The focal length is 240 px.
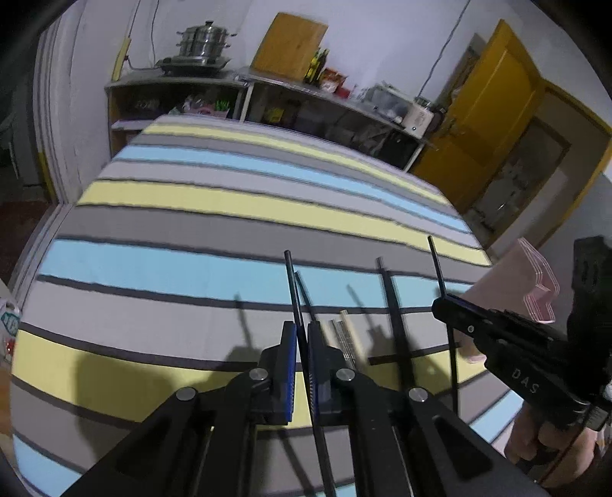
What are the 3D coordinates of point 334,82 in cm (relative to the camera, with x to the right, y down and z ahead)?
(19.1, -111.8, 109.2)

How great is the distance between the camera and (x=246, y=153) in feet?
1.116

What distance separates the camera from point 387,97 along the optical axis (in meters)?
1.090

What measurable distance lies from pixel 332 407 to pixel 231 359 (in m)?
0.115

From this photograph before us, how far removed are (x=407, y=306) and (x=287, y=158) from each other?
298mm

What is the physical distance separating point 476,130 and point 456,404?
1.758 metres

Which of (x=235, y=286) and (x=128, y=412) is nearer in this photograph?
(x=128, y=412)

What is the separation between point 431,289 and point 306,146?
35.5cm

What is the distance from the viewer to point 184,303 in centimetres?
16.9

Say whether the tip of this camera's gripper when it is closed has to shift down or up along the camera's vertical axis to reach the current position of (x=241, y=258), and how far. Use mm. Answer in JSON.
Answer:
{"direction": "up", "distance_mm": 42}

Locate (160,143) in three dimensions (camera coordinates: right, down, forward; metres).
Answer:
(-0.230, -0.198, 0.290)

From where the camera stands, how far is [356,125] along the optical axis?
52.13 inches

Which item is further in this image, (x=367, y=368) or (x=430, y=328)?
(x=430, y=328)

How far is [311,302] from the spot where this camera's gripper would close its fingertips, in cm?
8.2

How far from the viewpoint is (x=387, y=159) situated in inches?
59.22

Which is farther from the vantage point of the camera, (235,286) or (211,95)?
(211,95)

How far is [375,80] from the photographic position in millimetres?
1141

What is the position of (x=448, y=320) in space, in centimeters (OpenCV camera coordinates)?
(11.0, 4.1, 15.0)

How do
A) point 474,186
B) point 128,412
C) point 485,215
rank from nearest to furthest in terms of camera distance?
point 128,412 < point 474,186 < point 485,215

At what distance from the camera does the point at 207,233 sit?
0.719ft

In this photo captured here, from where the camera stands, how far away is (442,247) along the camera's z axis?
374 mm

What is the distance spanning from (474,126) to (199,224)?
1789mm

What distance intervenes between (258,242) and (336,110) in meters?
1.418

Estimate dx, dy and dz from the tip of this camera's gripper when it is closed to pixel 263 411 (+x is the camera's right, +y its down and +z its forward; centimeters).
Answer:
(-1.2, 1.1, -6.7)

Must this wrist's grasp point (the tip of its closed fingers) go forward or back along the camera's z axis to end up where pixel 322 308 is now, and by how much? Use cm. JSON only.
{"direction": "forward", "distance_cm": 8.1}

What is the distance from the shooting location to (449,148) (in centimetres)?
122.6

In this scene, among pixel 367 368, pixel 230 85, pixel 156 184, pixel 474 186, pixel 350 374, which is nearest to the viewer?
pixel 350 374
